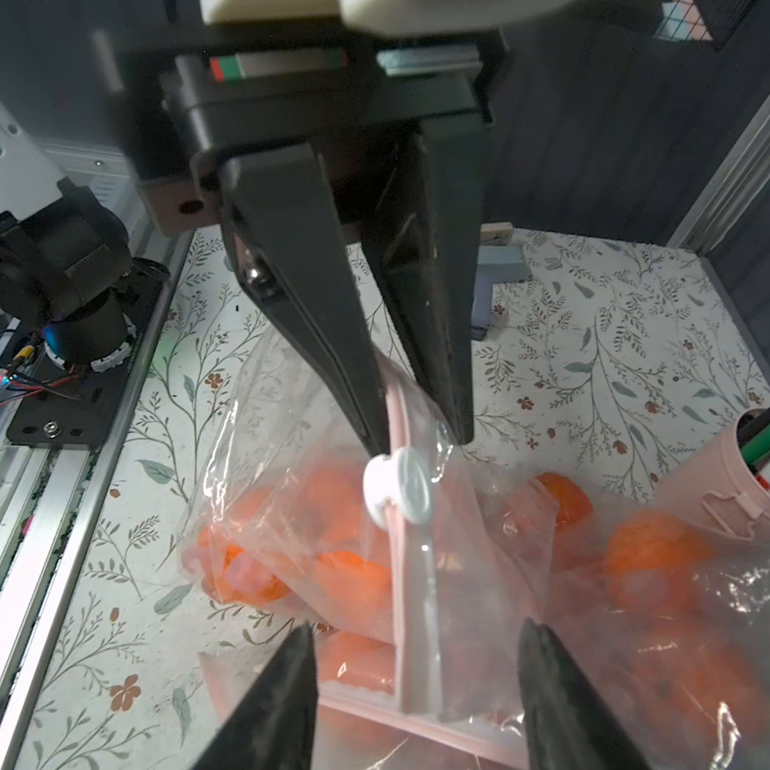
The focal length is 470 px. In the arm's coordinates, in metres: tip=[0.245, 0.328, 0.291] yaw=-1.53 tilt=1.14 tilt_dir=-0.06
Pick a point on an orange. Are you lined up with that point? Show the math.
Orange: pixel (657, 549)
Going straight down, the gripper lands at: (339, 742)
Gap right in the image ≈ 0.191 m
Gap up in the image ≈ 0.094 m
Image right, in the arm's axes = (cos(yaw), sin(yaw)) = (cos(-1.53), sin(-1.53)) = (0.041, -0.999)
Image up, in the arm's axes = (-sin(yaw), cos(yaw)) = (0.999, 0.041)
Move = gap right · image right + gap up · image up = 0.191 · (0.041, -0.999) + 0.094 · (0.999, 0.041) = (0.102, -0.187) m
Target = tip + move = (0.245, 0.328) + (0.102, -0.187) = (0.347, 0.141) m
Length of the move = √(0.102² + (-0.187)²) = 0.213 m
Lined up (within 0.02 m)? 0.213 ≥ 0.02, so no
